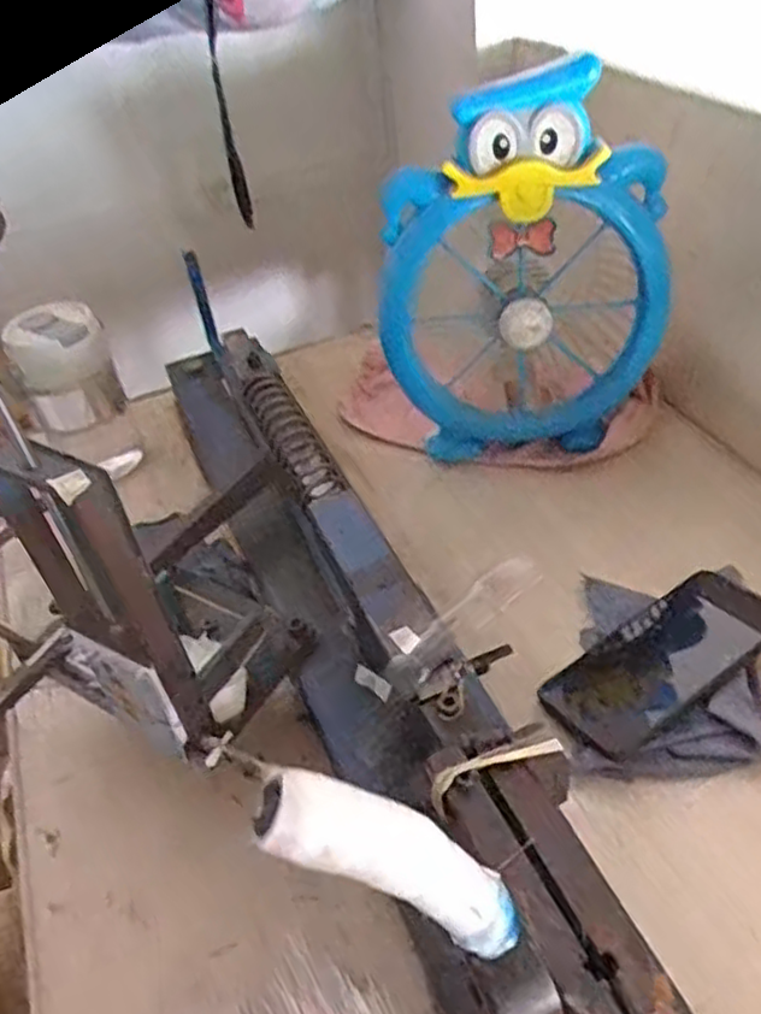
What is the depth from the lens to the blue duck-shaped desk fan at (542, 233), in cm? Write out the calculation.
Edges: (578, 55), (578, 457)
Actual size across the line of sight ≈ 32.3 cm
Apparent size = 457 - 55 = 402 px
Focal length ≈ 810 px
Distance from the camera = focal length * actual size / apparent size = 810 * 32.3 / 402 = 65.1 cm
